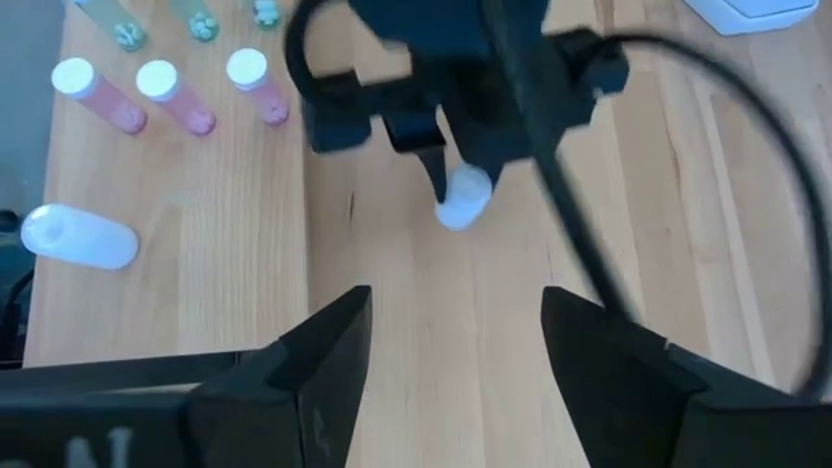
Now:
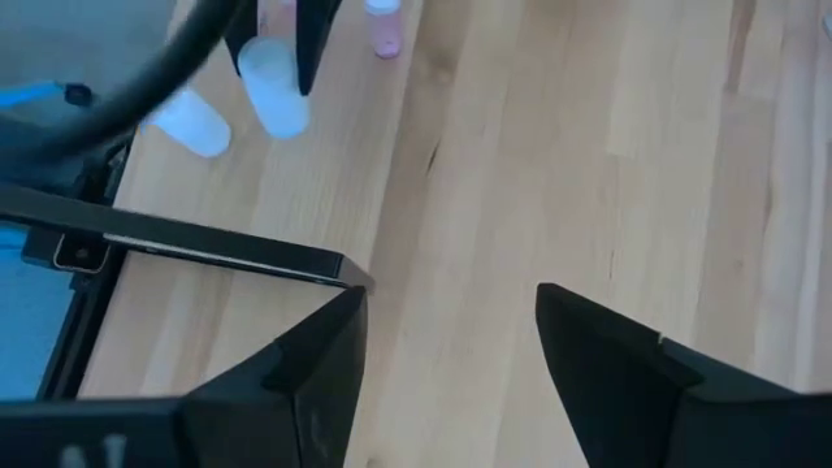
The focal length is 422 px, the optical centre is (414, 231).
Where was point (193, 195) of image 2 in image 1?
[111, 310]
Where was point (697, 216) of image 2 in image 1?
[616, 194]
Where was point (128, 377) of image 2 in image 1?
out of view
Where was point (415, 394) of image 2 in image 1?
[392, 447]
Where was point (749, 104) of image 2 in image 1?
[633, 78]
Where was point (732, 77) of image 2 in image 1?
hidden
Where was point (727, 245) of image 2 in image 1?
[651, 214]
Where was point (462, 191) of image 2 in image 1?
[388, 230]
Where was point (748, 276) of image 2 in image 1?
[678, 238]
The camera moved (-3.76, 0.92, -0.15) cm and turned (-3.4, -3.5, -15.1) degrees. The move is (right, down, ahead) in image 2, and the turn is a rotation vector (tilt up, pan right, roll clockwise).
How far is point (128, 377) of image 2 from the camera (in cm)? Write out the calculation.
Same point in image 1: out of view, so can't triangulate
Depth ≈ 33.4 cm
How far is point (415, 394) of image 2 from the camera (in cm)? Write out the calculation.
Same point in image 1: (392, 447)
Lens distortion: small
Corrected for the turn = (392, 447) rotated by (3.4, 3.5, 15.1) degrees = (367, 406)
Disparity in x = 367 - 415 = -48 px
Pixels from centre = 367 - 414 = -47 px
Depth = (focal length × move right - pixels from centre × move ahead) / disparity = (422 × (-3.76) - (-47) × (-0.15)) / (-48) = (-1586.72 - 7.05) / (-48) = -1593.77 / (-48) = 33.2 cm
